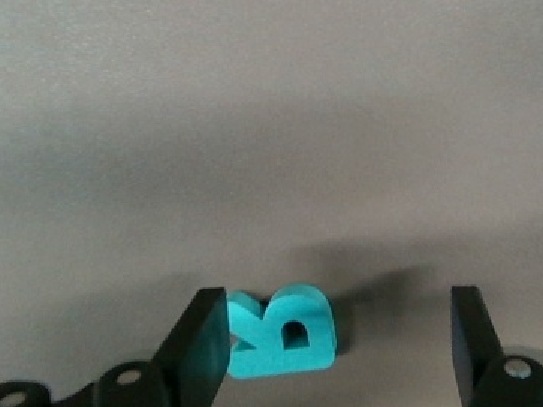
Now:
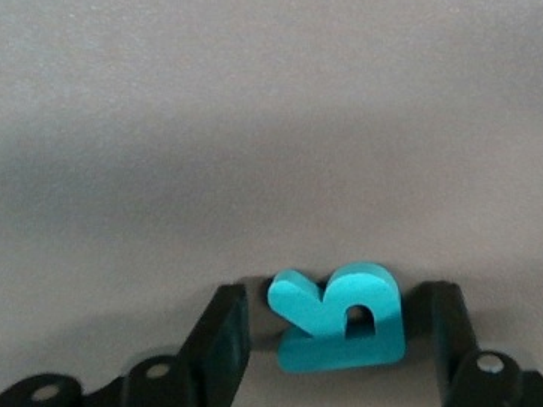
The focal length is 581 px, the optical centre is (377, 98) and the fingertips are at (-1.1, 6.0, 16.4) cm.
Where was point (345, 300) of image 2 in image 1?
[282, 317]
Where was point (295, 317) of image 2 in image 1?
[241, 332]
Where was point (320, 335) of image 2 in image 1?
[263, 347]
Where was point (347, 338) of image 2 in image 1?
[285, 349]
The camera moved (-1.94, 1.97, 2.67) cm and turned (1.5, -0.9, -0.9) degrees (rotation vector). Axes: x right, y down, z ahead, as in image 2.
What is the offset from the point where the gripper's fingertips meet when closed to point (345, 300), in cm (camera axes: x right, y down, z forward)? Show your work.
Match in image 1: (282, 317)
Lens distortion: small
Corrected for the turn = (282, 317) rotated by (-1.5, 0.9, 0.9) degrees = (287, 333)
Disparity in x = 287 - 345 = -58 px
Pixels from centre = 287 - 377 = -90 px
Depth = (focal length · move right - pixels from centre · move ahead) / disparity = (581 · (-1.94) - (-90) · 2.67) / (-58) = (-1127.14 - (-240.3)) / (-58) = -886.84 / (-58) = 15.3 cm
Right of the camera = (x - centre x) · depth / focal length = (345 - 377) · 15.3 / 581 = -0.8 cm
Down from the camera = (y - centre y) · depth / focal length = (300 - 98) · 15.3 / 581 = 5.3 cm
From the fingertips = (right, down, depth) - fingertips = (-0.8, 5.3, 15.3) - (-1.1, 6.0, 16.4) = (0.3, -0.7, -1.1) cm
Between the fingers? yes
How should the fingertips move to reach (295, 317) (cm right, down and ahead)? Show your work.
Match in image 1: (241, 332)
Lens distortion: small
Corrected for the turn = (241, 332) rotated by (-1.5, 0.9, 0.9) degrees = (245, 347)
Disparity in x = 245 - 295 = -50 px
Pixels from centre = 245 - 377 = -132 px
Depth = (focal length · move right - pixels from centre · move ahead) / disparity = (581 · (-1.94) - (-132) · 2.67) / (-50) = (-1127.14 - (-352.44)) / (-50) = -774.7 / (-50) = 15.5 cm
Right of the camera = (x - centre x) · depth / focal length = (295 - 377) · 15.5 / 581 = -2.2 cm
Down from the camera = (y - centre y) · depth / focal length = (317 - 98) · 15.5 / 581 = 5.8 cm
From the fingertips = (right, down, depth) - fingertips = (-2.2, 5.8, 15.5) - (-1.1, 6.0, 16.4) = (-1.1, -0.2, -0.9) cm
Between the fingers? yes
